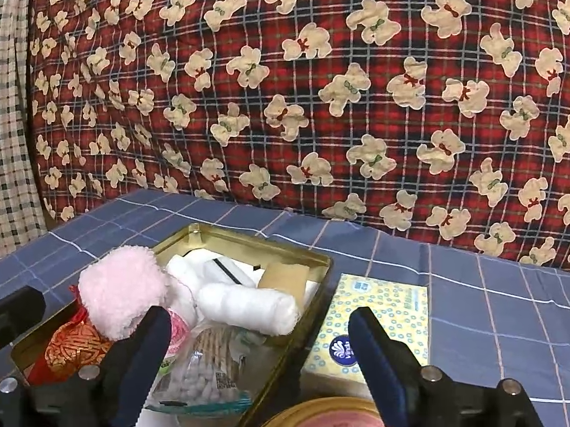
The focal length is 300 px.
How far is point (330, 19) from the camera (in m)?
0.350
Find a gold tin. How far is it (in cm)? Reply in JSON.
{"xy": [253, 250], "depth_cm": 37.7}
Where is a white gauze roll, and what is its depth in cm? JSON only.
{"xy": [261, 310], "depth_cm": 21.1}
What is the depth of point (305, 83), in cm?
41.2
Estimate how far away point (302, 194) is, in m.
0.515
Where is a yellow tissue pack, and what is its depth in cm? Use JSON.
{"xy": [330, 370], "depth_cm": 19.2}
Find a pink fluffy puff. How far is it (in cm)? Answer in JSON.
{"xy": [119, 288], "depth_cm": 21.4}
